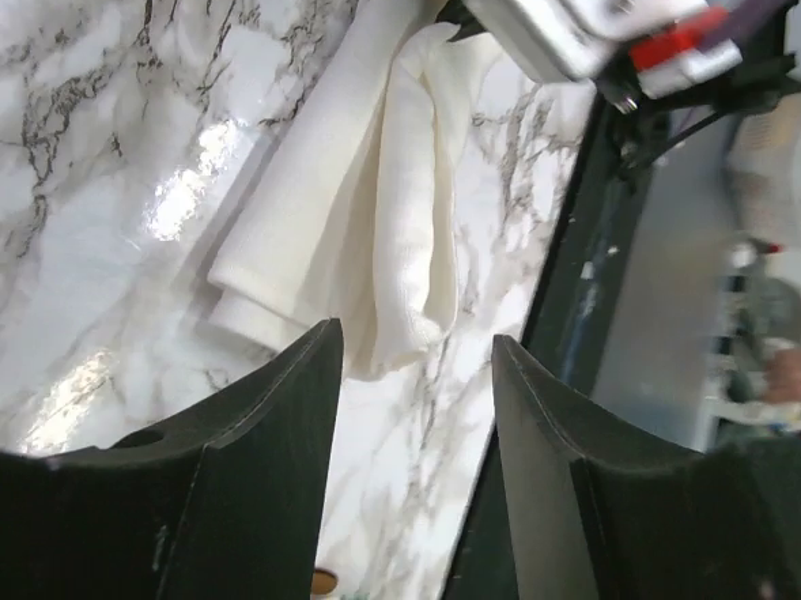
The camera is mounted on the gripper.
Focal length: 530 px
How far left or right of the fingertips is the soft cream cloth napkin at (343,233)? Best guess: 38 mm to the left.
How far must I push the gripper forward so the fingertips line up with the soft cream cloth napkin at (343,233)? Around 94 mm to go.
